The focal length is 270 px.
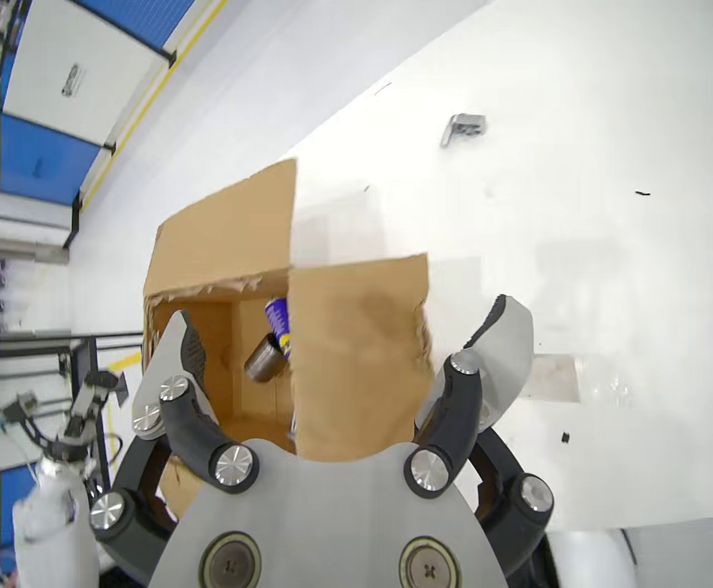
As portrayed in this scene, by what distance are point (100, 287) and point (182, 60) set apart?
2.417 meters

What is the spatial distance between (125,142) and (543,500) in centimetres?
397.8

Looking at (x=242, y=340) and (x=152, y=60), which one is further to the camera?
(x=152, y=60)

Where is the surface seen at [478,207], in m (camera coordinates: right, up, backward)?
(0.165, 0.096, -0.315)

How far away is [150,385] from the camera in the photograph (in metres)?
0.089

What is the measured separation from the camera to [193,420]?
7.4cm

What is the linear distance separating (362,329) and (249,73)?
212.8 cm

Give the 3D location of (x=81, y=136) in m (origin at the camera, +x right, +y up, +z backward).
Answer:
(-2.844, 1.670, -2.789)

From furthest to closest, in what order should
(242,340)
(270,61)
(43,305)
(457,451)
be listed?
(43,305)
(270,61)
(242,340)
(457,451)

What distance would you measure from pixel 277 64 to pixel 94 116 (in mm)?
2490

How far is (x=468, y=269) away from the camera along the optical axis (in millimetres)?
318

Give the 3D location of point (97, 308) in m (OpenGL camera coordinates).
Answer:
(-2.646, -0.228, -2.879)

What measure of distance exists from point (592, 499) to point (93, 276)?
164.01 inches

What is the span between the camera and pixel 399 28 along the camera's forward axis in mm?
1118

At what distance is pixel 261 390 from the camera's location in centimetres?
47.4

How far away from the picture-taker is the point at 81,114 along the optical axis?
2572 millimetres

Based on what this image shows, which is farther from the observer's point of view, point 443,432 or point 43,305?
point 43,305

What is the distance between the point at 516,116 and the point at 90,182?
4.761 m

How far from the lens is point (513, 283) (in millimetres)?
290

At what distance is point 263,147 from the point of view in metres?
1.561

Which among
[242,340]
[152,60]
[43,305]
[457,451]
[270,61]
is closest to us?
[457,451]

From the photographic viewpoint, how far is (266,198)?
270mm
